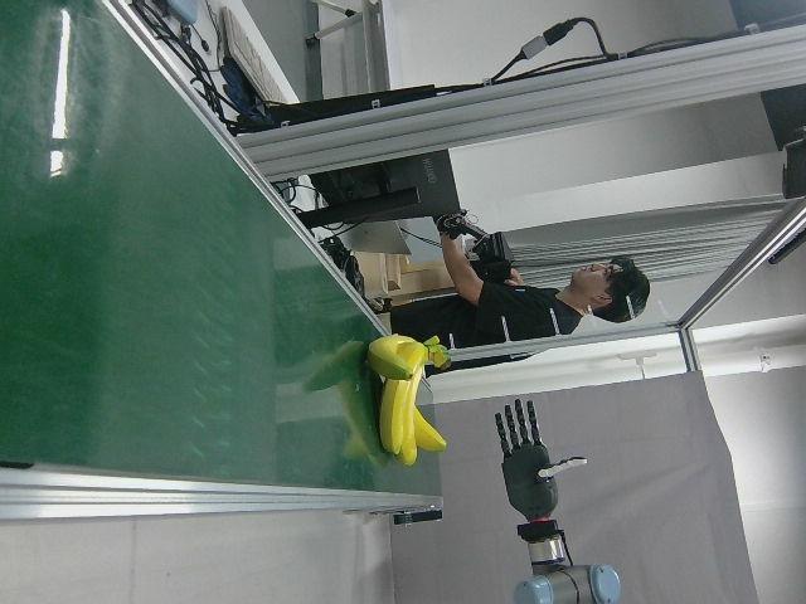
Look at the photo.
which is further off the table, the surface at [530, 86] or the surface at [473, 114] The surface at [530, 86].
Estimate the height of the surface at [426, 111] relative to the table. Roughly 14.9 cm.
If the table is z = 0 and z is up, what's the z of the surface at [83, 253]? Roughly 0.0 cm.
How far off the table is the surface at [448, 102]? Roughly 17.5 cm.
